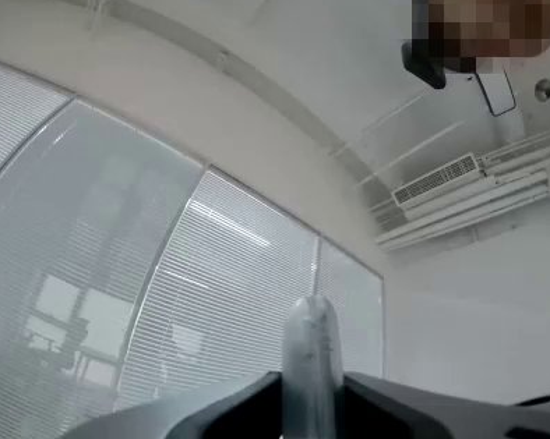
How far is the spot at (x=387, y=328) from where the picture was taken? 1.75 m or so.
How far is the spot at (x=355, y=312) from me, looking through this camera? Around 1.59 m.
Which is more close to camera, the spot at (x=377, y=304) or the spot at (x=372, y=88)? The spot at (x=372, y=88) is the nearer one.
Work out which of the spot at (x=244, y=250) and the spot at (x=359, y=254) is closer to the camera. The spot at (x=244, y=250) is nearer.
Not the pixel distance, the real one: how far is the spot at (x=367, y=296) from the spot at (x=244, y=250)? About 1.30 m apart.
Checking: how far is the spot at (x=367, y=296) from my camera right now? The camera is 1.79 m from the spot at (x=367, y=296).
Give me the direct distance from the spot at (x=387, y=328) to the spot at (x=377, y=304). Roughly 0.28 m.
